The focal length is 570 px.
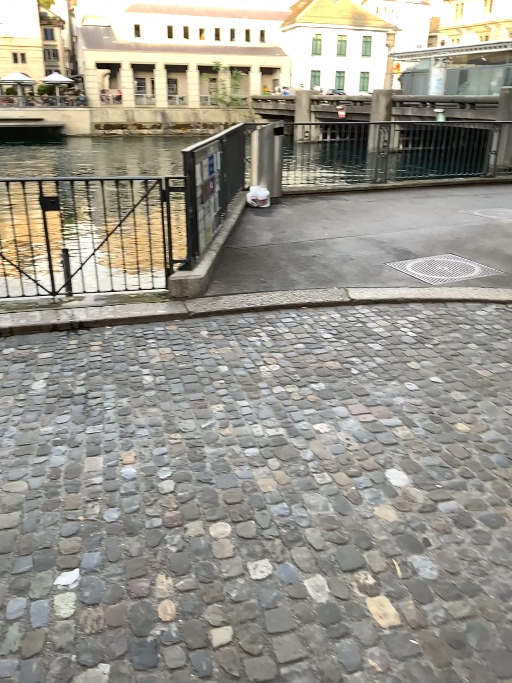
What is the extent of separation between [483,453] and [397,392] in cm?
71

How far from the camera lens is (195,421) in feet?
9.91

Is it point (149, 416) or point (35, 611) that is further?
point (149, 416)

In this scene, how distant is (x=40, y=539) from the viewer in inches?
85.3

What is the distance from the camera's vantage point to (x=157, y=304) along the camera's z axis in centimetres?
486

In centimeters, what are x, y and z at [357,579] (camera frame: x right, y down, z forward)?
(34, 82, 195)

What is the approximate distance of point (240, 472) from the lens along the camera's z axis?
258 cm

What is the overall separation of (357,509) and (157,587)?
2.77 ft

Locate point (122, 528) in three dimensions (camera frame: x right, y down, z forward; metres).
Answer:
(-0.53, 0.74, 2.23)

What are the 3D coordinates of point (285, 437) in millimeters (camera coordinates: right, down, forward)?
(142, 491, 2852)

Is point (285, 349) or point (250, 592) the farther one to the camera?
point (285, 349)

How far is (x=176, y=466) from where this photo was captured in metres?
2.62

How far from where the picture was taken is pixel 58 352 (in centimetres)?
397

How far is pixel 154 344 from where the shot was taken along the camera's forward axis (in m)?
4.10

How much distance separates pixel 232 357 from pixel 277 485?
1488 millimetres

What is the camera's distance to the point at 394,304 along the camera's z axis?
486 cm

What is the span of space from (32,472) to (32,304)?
2.52 m

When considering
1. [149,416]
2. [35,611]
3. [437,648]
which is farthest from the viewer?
[149,416]

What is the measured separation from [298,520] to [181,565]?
0.50m

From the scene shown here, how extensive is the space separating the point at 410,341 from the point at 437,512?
194cm

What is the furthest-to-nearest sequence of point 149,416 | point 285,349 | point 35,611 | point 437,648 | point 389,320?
1. point 389,320
2. point 285,349
3. point 149,416
4. point 35,611
5. point 437,648

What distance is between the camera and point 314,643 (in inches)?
67.2

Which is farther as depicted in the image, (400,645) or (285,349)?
(285,349)
